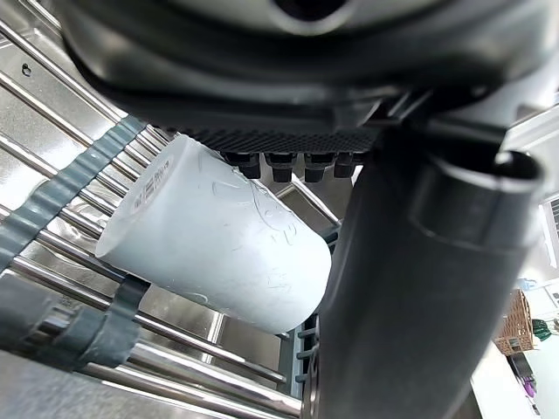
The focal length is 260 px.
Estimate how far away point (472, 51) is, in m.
0.040
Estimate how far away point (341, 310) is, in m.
0.063
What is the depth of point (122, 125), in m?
0.173
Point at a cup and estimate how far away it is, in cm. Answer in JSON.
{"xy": [219, 243], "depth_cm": 11.6}
